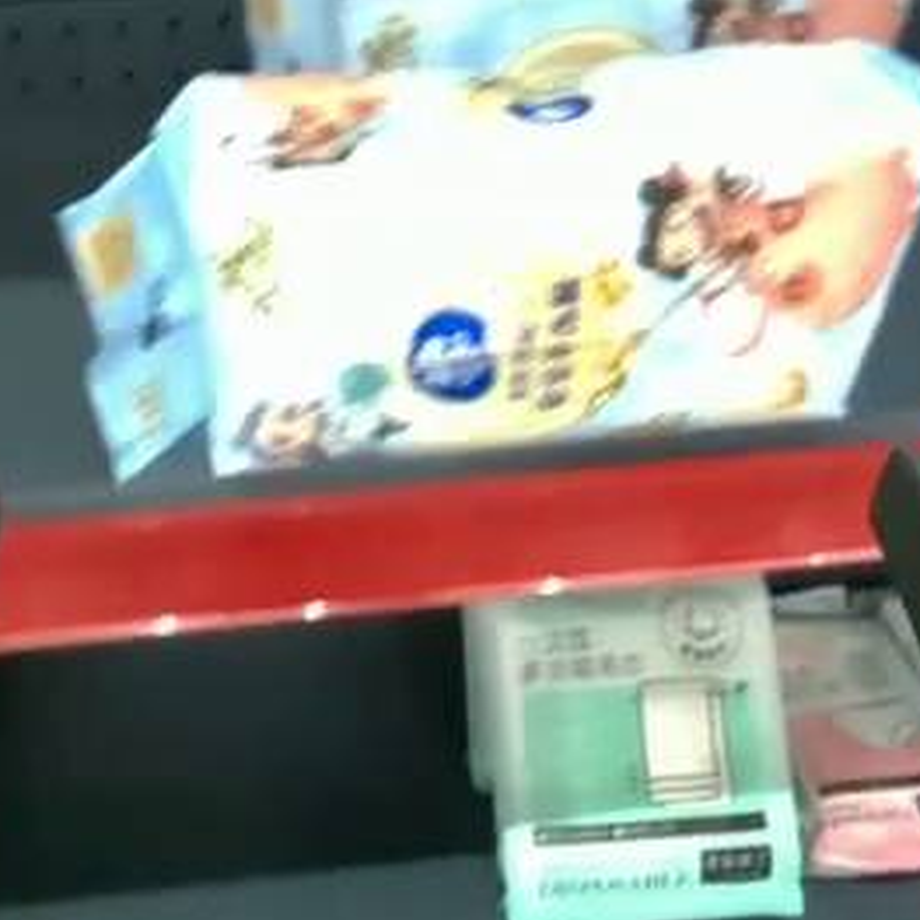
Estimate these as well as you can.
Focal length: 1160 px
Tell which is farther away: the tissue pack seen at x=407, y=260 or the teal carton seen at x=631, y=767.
The teal carton.
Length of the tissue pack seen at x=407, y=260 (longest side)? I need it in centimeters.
22.6 cm.
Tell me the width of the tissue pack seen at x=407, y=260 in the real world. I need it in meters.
0.100 m.
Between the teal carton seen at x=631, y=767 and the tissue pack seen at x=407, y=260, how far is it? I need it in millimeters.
428 mm.
